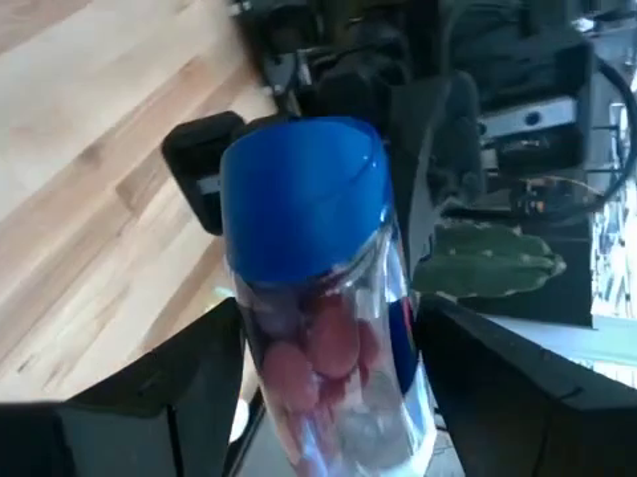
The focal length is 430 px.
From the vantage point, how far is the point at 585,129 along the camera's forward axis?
6.94 inches

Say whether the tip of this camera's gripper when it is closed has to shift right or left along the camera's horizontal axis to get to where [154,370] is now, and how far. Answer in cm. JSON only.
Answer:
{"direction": "left", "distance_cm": 2.9}

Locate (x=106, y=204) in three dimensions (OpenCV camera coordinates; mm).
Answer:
(-192, -31, 379)

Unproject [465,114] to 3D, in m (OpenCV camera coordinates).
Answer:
(0.055, -0.047, 0.165)

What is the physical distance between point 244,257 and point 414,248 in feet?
0.20

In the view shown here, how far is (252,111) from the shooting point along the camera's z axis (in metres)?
0.58

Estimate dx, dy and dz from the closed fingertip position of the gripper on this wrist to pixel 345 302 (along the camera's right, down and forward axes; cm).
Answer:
(0.2, -0.6, -2.2)

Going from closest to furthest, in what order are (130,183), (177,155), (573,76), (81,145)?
(573,76), (177,155), (81,145), (130,183)

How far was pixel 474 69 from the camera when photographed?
0.18 m

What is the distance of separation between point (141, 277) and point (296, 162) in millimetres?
378

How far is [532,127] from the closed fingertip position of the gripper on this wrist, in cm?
12.7

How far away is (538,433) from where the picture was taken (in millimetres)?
64

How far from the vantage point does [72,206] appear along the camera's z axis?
34.9cm

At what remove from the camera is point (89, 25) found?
35.3 centimetres

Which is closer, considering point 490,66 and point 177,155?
point 490,66

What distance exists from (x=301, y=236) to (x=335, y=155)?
0.02 meters

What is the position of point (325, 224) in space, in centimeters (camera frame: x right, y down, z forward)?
(0.1, -0.3, 8.6)

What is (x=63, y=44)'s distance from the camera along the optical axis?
333 mm

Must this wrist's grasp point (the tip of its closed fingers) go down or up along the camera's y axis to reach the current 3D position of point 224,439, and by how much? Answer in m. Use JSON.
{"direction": "down", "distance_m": 0.023}

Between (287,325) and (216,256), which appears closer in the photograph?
(287,325)

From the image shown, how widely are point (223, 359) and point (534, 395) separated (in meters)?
0.06

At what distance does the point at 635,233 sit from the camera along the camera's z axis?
8.745 ft

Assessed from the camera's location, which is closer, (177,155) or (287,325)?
(287,325)

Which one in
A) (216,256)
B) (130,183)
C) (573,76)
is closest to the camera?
(573,76)

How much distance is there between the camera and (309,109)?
0.19 m

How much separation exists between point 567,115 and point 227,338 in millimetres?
162
